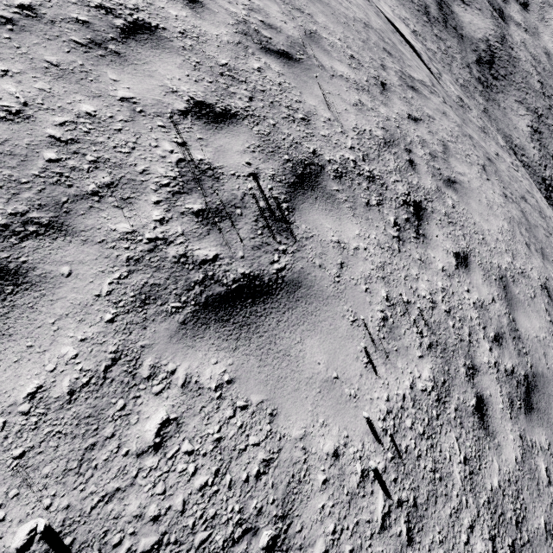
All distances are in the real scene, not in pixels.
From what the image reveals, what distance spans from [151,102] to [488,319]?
4.83 metres

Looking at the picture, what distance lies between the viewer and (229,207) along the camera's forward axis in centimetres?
237

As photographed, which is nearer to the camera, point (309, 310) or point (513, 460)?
point (309, 310)

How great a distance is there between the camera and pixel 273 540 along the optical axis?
4.92ft

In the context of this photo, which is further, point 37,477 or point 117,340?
point 117,340

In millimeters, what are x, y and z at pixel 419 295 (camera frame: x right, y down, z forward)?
(1687, 229, 3262)

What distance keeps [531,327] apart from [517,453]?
2.56m

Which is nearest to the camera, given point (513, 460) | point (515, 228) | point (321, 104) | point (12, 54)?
point (12, 54)

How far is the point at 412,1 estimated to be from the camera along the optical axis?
4144 centimetres

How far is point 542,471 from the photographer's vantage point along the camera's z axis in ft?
9.84

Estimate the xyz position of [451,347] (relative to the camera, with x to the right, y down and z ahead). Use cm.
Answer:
(198, 81, 313)

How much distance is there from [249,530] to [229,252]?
66.8 inches

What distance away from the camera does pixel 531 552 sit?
2.42 meters

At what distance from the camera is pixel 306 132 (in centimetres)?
354

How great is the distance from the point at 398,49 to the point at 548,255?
30.1 feet

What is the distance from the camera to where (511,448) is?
9.46 feet

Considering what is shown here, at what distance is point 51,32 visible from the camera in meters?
2.16

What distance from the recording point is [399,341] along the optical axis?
2.72 meters

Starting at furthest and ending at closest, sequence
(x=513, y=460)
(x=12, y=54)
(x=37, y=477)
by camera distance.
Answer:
(x=513, y=460)
(x=12, y=54)
(x=37, y=477)

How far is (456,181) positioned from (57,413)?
742 cm

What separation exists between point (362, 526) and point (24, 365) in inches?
84.7

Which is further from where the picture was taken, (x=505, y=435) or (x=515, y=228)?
(x=515, y=228)

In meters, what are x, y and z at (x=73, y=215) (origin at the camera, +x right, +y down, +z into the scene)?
(-1.25, -0.37, 1.70)
